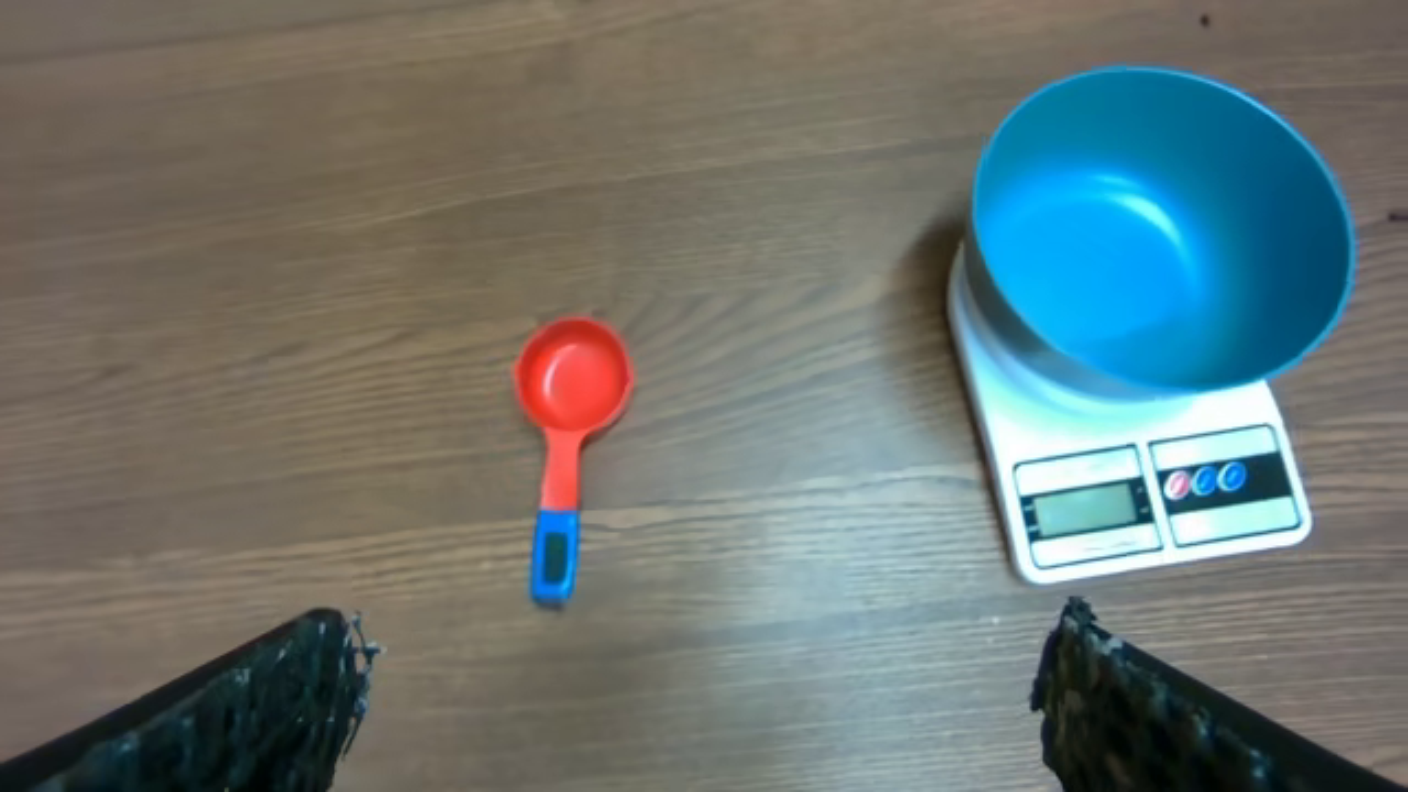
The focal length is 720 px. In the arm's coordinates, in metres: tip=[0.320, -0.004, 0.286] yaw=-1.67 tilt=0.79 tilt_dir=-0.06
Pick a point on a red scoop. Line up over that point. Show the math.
Red scoop: pixel (568, 419)
Spot straight below the gripper: (721, 644)
Offset right in the image ~ -0.084 m
Offset up in the image ~ 0.117 m
Image right, in the arm's axes = (cos(yaw), sin(yaw)) = (cos(-1.67), sin(-1.67)) = (-0.099, -0.995)
Image up, in the arm's axes = (-sin(yaw), cos(yaw)) = (0.995, -0.099)
Move = offset right * image right + offset up * image up = -0.084 * (-0.099, -0.995) + 0.117 * (0.995, -0.099) = (0.125, 0.072) m
Goal = tip + move = (0.320, -0.004) + (0.125, 0.072) = (0.445, 0.068) m
Distance to move = sqrt(0.125**2 + 0.072**2) = 0.144 m
Lined up already (within 0.02 m)? 0.144 >= 0.02, so no
